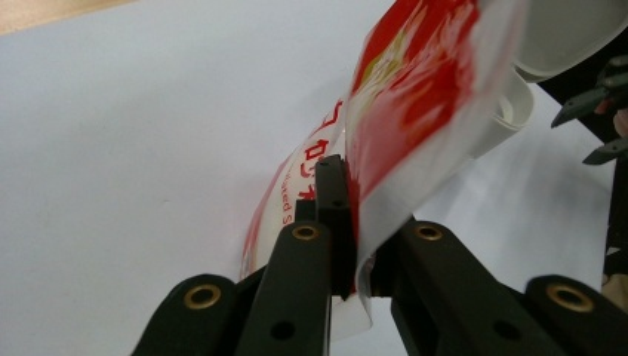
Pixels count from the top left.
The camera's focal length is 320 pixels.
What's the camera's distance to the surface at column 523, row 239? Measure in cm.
31.4 centimetres.
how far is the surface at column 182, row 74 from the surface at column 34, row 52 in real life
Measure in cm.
9.5 centimetres.
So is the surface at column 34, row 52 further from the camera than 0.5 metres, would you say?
No.
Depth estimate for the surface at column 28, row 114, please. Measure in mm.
199 millimetres.
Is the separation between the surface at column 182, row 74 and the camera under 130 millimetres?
No.
